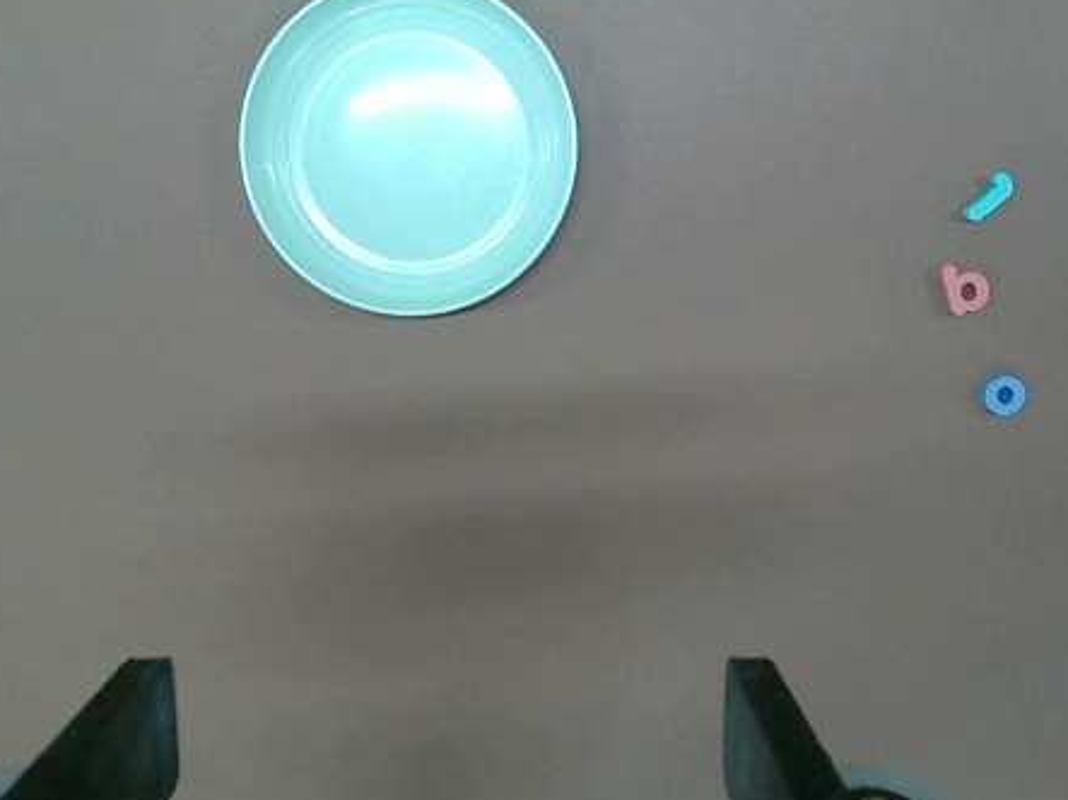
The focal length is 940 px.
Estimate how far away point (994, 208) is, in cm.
56.2
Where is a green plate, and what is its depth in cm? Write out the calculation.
Pixel: (408, 143)
Endpoints: (239, 145), (577, 145)
Size in pixels = 577 − 239 = 338 px
Physical size ≈ 19.7 cm
Distance = focal length × physical size ÷ size in pixels = 940 × 19.7 ÷ 338 = 54.8 cm
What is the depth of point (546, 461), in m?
0.592
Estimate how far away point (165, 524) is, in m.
0.603
